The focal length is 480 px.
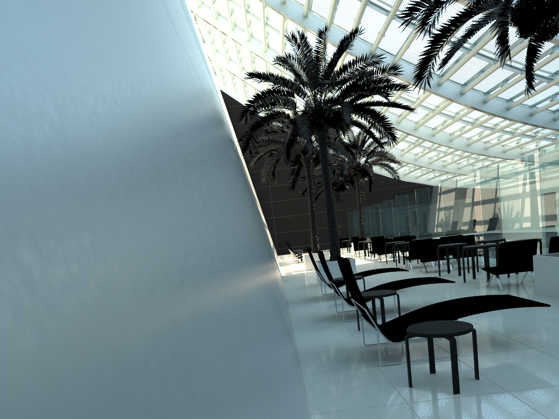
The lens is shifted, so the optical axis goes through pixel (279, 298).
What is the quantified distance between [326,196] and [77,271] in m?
13.0

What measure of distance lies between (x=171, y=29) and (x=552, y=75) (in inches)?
657

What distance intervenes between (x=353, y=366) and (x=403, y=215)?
1722 cm

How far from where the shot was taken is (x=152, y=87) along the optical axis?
4.79ft

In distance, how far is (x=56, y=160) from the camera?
0.53m

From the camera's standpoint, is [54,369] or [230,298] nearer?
[54,369]

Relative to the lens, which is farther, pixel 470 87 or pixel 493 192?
pixel 470 87

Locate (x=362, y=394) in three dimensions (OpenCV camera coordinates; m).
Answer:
(0.73, 0.85, 4.19)

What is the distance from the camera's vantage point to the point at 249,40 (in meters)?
23.8

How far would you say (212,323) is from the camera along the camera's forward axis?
3.62 ft

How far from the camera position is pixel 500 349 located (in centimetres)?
508

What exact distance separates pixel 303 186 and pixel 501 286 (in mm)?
29634

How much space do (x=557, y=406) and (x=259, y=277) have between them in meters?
2.37

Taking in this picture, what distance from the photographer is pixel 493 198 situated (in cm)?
1258

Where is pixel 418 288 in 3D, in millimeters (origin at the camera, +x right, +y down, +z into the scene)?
(3036, -211, 10359)

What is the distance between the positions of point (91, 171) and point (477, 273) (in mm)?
12223

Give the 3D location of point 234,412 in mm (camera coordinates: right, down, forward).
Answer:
(-95, 242, 1008)

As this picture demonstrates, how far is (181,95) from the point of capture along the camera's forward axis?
2.34m

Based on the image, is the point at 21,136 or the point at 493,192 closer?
the point at 21,136

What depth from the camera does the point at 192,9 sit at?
23631 mm

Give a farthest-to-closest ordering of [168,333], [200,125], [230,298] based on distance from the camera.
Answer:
[200,125]
[230,298]
[168,333]

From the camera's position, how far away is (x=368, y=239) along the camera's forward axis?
1166 inches

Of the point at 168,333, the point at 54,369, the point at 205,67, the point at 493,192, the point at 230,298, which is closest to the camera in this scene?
the point at 54,369
